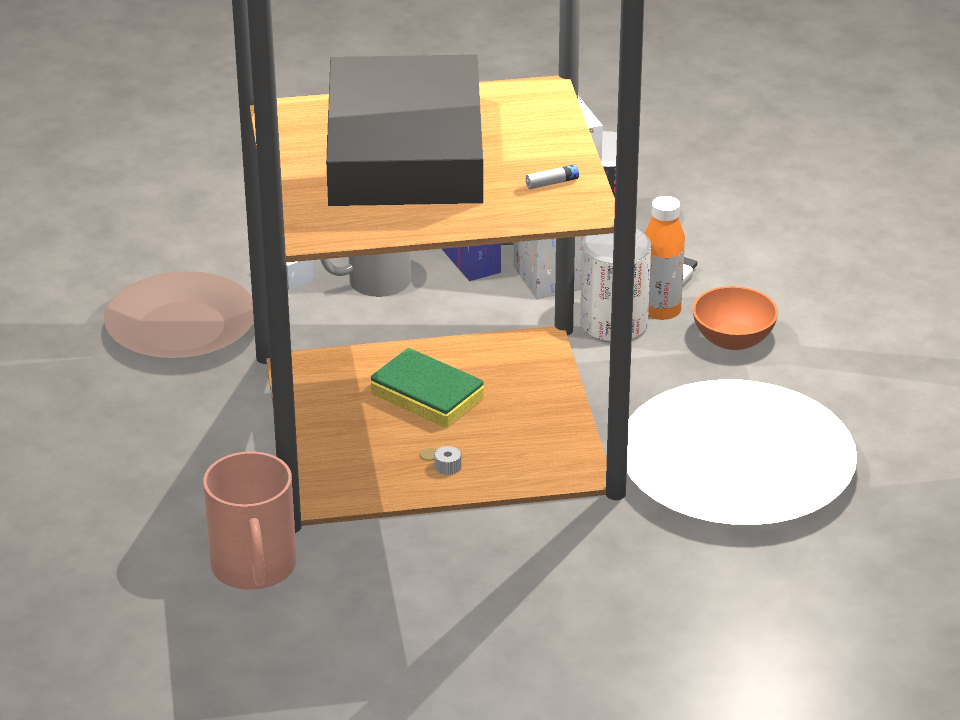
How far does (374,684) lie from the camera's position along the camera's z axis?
2.339m

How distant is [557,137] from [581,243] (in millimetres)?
328

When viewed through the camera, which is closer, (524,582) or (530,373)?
(524,582)

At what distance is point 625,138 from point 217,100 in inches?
39.79

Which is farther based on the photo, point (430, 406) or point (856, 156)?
point (856, 156)

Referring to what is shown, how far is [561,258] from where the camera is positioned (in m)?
2.726

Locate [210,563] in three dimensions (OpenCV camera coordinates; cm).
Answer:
(-26.0, 19.6, 247.0)

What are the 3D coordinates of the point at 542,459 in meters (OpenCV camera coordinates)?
(0.063, 0.101, 2.596)

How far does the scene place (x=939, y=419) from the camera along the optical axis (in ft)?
8.726

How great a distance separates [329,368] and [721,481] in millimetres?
446

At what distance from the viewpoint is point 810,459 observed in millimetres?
2596

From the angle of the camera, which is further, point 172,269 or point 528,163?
point 172,269

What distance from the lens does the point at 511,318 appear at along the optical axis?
281.1 cm

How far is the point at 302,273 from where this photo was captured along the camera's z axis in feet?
9.376

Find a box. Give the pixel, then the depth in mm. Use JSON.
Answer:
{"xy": [404, 131], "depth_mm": 2420}

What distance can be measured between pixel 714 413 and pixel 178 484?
0.558 m

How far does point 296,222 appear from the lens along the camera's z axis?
2383 millimetres

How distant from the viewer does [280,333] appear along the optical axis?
2373 mm

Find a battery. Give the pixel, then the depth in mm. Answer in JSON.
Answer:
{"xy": [552, 176], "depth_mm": 2425}
